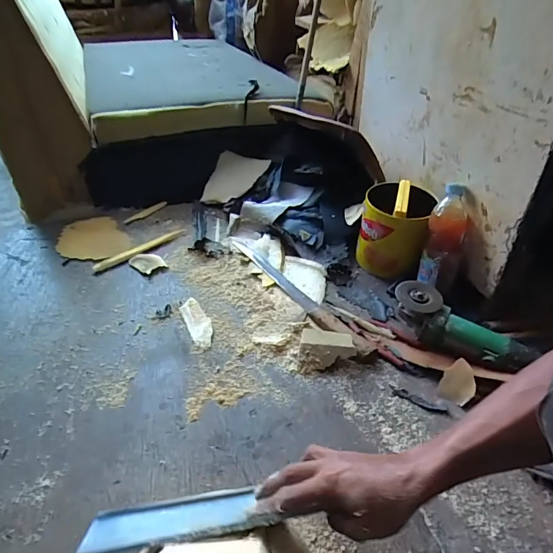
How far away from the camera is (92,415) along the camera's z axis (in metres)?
0.627

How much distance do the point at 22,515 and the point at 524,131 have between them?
2.879 feet

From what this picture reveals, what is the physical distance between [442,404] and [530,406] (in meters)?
0.290

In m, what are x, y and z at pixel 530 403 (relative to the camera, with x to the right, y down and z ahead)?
(0.233, 0.117, 0.373)

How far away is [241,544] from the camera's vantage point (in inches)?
14.72

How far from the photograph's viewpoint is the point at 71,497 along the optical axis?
1.762 ft

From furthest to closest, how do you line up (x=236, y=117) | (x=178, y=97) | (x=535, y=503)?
1. (x=178, y=97)
2. (x=236, y=117)
3. (x=535, y=503)

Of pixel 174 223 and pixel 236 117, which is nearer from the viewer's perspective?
pixel 174 223

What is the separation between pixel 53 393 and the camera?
65.4cm

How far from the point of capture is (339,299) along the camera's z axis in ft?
2.725

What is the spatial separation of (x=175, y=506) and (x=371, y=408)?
1.083 ft

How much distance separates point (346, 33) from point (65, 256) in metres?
1.085

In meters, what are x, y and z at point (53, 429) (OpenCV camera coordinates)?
(-0.335, 0.229, 0.609)

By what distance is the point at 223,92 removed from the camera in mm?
1175

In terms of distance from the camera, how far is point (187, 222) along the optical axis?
1.026 m

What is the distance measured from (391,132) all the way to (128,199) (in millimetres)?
726

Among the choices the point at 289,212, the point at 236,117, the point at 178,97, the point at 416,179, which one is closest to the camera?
the point at 416,179

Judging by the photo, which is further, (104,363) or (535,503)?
(104,363)

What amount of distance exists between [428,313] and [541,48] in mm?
419

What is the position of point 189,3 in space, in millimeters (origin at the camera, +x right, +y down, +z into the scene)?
(-478, -1500, 2234)

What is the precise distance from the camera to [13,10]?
84.8 cm

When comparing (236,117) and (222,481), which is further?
(236,117)

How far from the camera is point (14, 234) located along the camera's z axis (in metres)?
0.973
